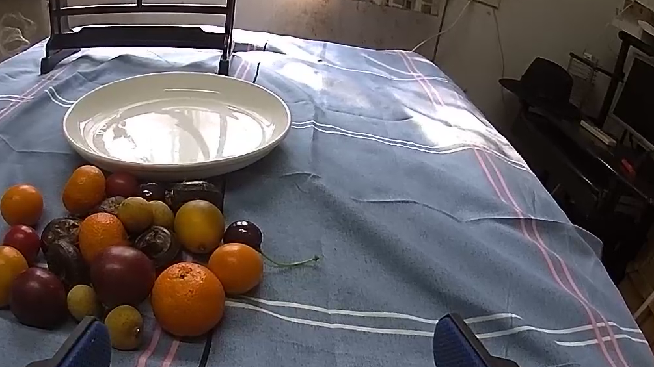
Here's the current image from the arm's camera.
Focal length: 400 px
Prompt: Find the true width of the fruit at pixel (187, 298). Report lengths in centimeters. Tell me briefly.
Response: I'd put it at 4.4 cm.

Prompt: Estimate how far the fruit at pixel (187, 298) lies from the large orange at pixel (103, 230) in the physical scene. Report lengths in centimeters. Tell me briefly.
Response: 8.1 cm or so.

